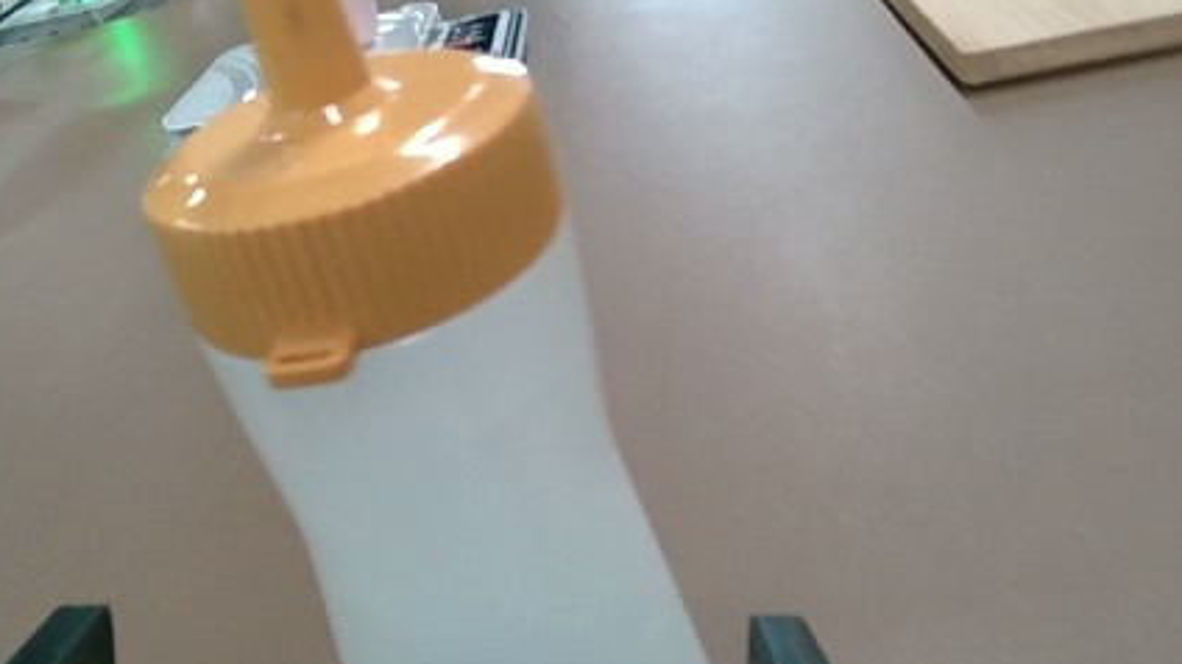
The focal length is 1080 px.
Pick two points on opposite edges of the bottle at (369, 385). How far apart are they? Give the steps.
True size ≈ 4.6 cm
Edge pixels: (243, 426), (586, 317)
Apparent size = √((586 - 243)² + (426 - 317)²) = 360 px
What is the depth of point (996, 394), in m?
0.293
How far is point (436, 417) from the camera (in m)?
0.129
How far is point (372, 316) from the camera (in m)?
0.121
